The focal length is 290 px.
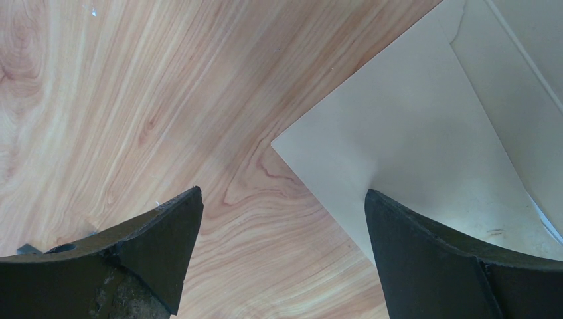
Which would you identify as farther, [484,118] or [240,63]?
[240,63]

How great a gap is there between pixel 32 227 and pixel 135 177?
171 mm

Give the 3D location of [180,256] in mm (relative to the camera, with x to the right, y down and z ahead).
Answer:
(-44, 39, 118)

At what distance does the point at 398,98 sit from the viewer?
12.7 centimetres

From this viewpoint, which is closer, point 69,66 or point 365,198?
point 365,198

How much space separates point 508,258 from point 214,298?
219mm

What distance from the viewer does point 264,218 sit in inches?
7.17

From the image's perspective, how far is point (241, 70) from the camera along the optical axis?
0.478 ft

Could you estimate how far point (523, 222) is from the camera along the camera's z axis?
0.132m

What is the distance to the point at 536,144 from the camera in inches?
4.60

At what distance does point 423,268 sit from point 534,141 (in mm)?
78

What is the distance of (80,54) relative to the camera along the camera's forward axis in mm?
174

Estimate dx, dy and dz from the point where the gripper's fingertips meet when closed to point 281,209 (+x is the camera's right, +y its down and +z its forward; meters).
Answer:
(-0.002, 0.011, 0.025)

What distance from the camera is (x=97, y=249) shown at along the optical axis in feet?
0.232

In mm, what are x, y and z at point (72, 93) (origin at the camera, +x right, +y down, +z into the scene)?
(-143, -46, 189)

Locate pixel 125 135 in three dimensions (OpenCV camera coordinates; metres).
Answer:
(-0.108, -0.018, 0.190)

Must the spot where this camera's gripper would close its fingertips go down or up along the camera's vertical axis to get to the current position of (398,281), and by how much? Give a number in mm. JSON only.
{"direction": "down", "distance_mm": 27}

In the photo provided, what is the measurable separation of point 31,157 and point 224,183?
18.0 centimetres

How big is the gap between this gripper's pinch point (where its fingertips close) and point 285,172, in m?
0.018

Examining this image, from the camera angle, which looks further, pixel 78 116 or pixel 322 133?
pixel 78 116

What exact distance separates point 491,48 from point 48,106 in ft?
0.868

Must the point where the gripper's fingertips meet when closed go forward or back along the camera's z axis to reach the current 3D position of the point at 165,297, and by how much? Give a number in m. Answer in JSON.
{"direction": "back", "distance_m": 0.046}

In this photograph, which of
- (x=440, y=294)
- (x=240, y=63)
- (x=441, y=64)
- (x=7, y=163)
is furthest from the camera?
(x=7, y=163)

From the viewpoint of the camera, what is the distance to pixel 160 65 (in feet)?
0.522

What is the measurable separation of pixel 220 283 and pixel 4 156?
217mm

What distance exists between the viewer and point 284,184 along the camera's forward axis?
16.6 centimetres

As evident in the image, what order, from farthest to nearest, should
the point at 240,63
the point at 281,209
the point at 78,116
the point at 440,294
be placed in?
the point at 78,116 > the point at 281,209 > the point at 240,63 > the point at 440,294
